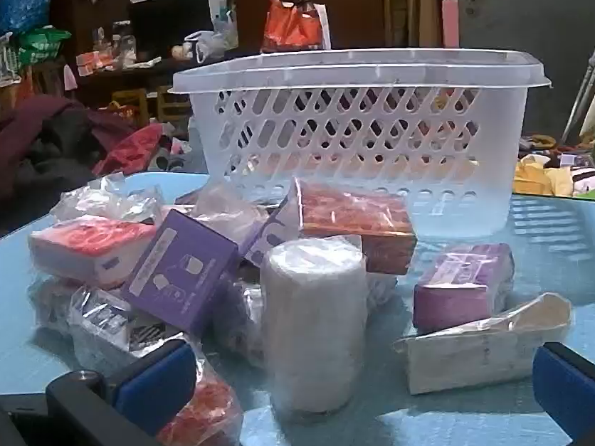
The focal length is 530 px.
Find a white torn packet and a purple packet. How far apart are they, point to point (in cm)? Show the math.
White torn packet: pixel (479, 350), depth ≈ 22.7 cm
Purple packet: pixel (465, 284), depth ≈ 26.0 cm
Offset across the image ≈ 2.6 cm
Depth offset = 26.0 - 22.7 = 3.3 cm
Straight-line distance = sqrt(offset across the image^2 + depth offset^2) = sqrt(2.6^2 + 3.3^2) = 4.2 cm
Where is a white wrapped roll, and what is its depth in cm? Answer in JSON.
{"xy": [312, 321], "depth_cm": 20.3}
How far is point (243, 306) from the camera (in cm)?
25.2
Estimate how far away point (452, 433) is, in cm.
21.0
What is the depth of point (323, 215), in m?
0.245
